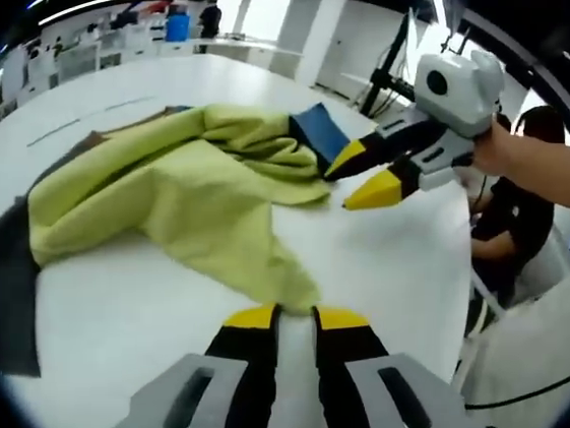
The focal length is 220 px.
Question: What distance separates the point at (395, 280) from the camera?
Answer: 6.3in

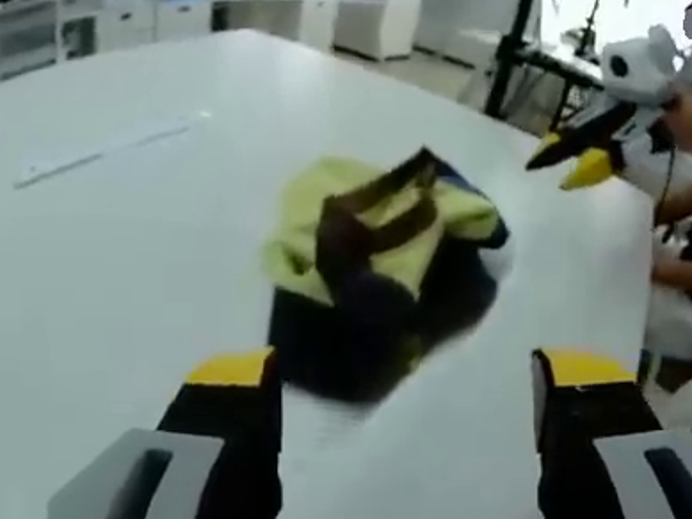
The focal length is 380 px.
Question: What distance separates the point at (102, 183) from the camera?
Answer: 19.1in

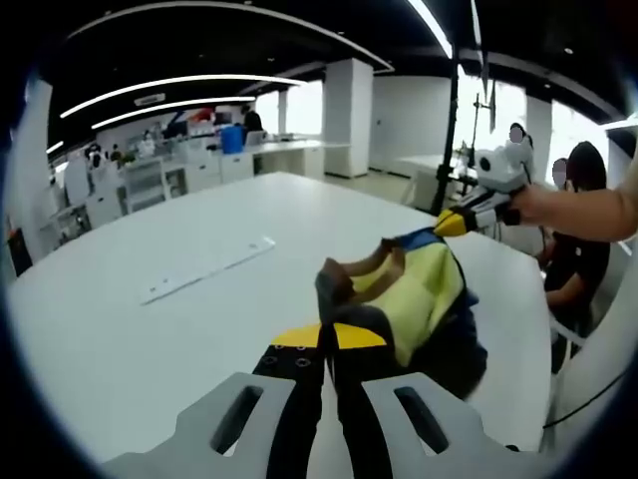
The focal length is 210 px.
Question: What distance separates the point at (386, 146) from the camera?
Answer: 176.0in

